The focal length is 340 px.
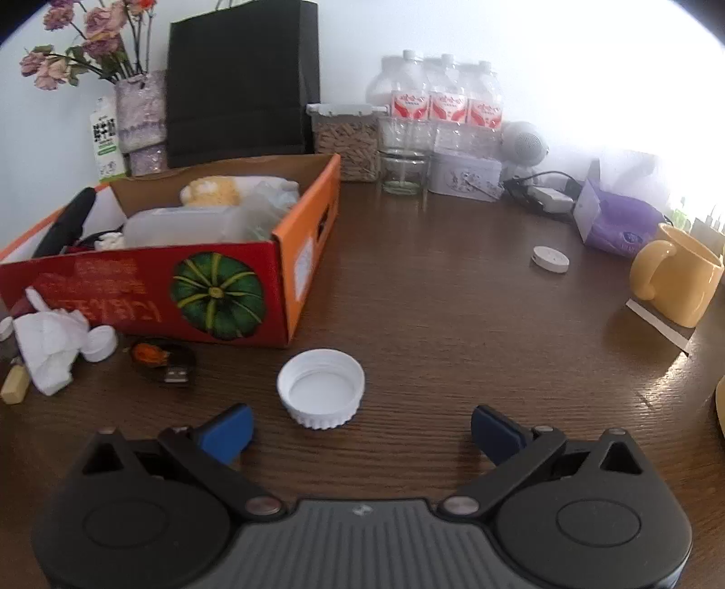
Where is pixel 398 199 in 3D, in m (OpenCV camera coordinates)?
(0.048, -0.174, 0.434)

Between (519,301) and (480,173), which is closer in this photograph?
(519,301)

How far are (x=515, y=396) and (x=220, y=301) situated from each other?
0.17 meters

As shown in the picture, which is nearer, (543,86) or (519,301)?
(519,301)

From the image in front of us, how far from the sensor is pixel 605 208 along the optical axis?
0.33 metres

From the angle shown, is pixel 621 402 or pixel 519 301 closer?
pixel 621 402

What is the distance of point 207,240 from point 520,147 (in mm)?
505

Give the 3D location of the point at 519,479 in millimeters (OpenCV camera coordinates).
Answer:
(35, 34, 63)

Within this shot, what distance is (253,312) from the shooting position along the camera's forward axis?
17.9 cm

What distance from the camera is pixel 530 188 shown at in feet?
1.53

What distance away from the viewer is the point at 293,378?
164mm

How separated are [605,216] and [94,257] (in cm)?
51.2

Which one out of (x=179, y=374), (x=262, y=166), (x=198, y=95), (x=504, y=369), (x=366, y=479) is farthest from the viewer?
(x=198, y=95)

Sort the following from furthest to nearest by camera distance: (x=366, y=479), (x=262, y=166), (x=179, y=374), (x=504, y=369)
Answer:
(x=262, y=166)
(x=504, y=369)
(x=179, y=374)
(x=366, y=479)

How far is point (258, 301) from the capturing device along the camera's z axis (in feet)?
0.57

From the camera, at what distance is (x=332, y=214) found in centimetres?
32.7

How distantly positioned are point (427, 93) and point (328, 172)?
34.2 cm

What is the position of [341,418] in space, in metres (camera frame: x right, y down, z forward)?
(-0.010, 0.043, 0.154)

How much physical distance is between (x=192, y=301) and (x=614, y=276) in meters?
0.40

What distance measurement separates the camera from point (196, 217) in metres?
0.20

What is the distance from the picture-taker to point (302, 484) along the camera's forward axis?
134mm

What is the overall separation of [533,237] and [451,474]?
0.32 meters

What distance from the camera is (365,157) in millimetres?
467
